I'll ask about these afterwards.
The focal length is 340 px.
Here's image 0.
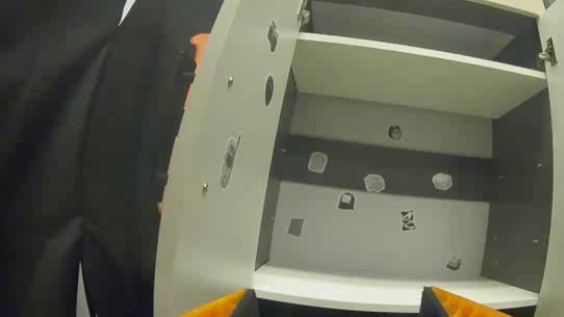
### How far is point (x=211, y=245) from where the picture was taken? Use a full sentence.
Relative to the camera, point (x=211, y=245) sits at a depth of 266 millimeters.

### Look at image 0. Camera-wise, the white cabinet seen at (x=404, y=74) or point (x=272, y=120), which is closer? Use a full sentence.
Comparing the white cabinet seen at (x=404, y=74) and point (x=272, y=120), the smaller distance from the camera belongs to point (x=272, y=120).

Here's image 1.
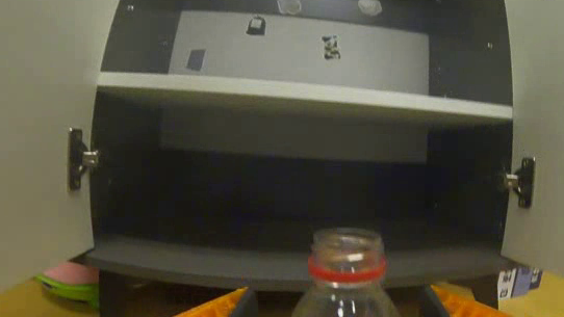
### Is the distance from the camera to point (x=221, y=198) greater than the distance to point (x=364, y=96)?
Yes

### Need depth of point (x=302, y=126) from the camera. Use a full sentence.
In this image, the depth of point (x=302, y=126) is roughly 545 millimeters.

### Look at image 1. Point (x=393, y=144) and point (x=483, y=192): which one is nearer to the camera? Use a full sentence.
Comparing point (x=393, y=144) and point (x=483, y=192), the smaller distance from the camera belongs to point (x=483, y=192).

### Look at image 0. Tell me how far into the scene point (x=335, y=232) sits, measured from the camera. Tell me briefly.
Point (x=335, y=232) appears at a camera distance of 694 millimeters.

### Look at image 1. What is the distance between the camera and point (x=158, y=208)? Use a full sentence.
As far as I can tell, point (x=158, y=208) is 533 millimeters from the camera.

